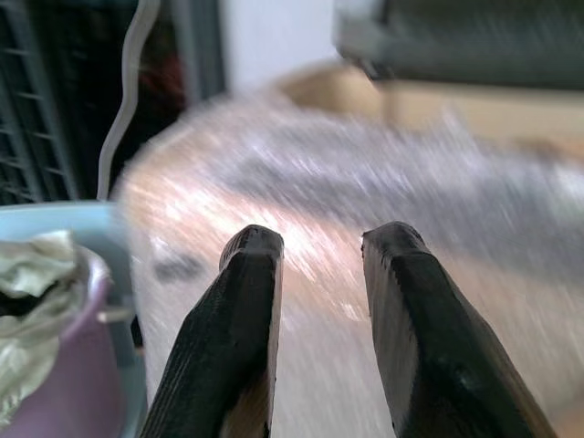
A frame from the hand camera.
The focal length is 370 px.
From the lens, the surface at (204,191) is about 25 centimeters away.
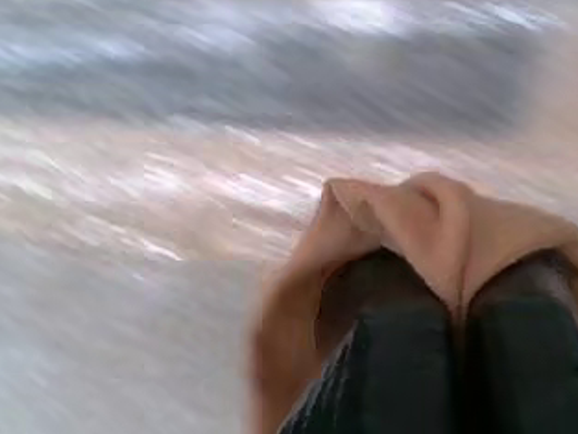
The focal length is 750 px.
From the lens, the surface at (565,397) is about 6 centimeters away.
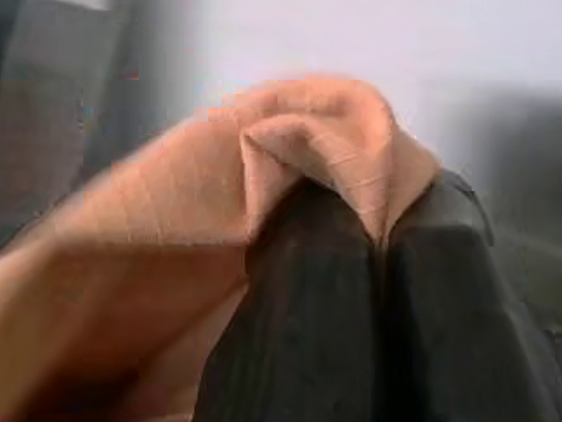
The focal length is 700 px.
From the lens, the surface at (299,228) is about 7 centimeters away.
